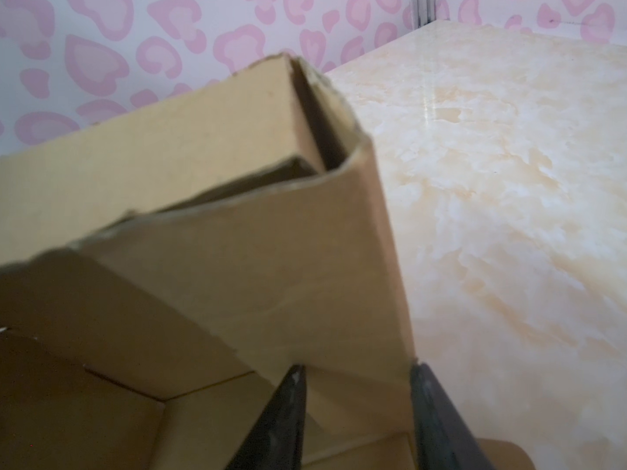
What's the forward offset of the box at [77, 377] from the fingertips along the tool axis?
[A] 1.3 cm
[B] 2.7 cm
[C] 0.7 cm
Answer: [B]
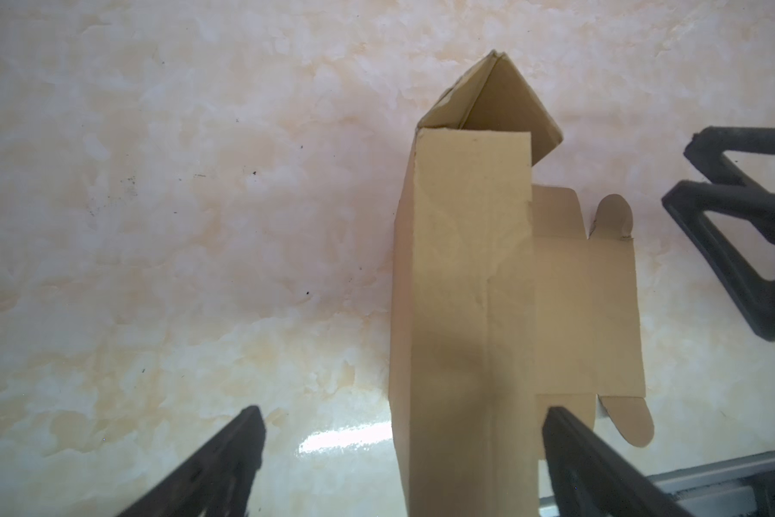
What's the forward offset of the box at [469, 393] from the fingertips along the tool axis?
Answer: 1.4 cm
